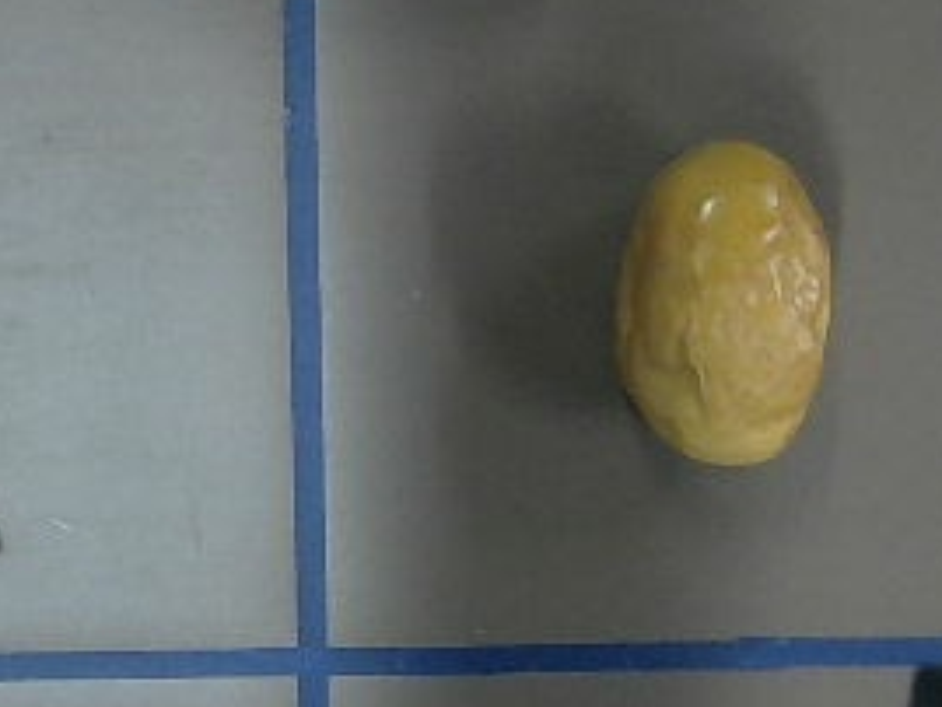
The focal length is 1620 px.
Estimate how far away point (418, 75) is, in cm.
49.2
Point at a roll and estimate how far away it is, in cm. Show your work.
Pixel: (726, 302)
Opposite edges: (723, 141), (723, 467)
Size in the image = 467 - 141 = 326 px
Real size: about 9.2 cm
Depth = focal length * real size / size in the image = 1620 * 9.2 / 326 = 45.7 cm
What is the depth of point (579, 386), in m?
0.502
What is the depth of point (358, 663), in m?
0.516
